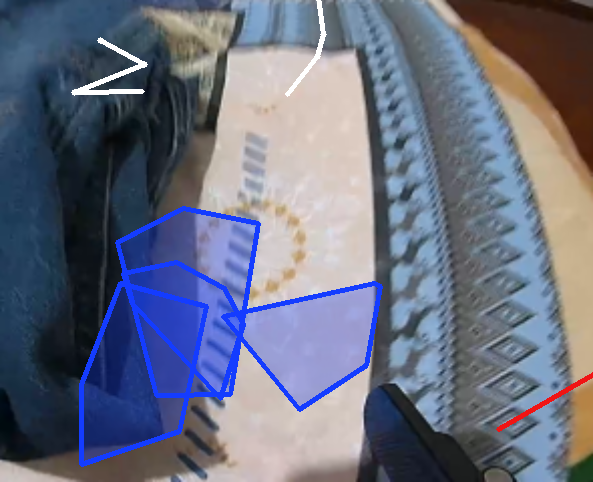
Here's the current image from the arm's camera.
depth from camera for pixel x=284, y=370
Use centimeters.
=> 15.4
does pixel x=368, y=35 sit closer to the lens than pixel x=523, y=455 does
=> No.
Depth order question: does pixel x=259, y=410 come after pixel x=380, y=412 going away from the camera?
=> Yes.
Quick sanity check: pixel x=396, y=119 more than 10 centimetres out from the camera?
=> Yes.
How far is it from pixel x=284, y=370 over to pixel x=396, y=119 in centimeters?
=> 14.6
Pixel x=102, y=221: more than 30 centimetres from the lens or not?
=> No.
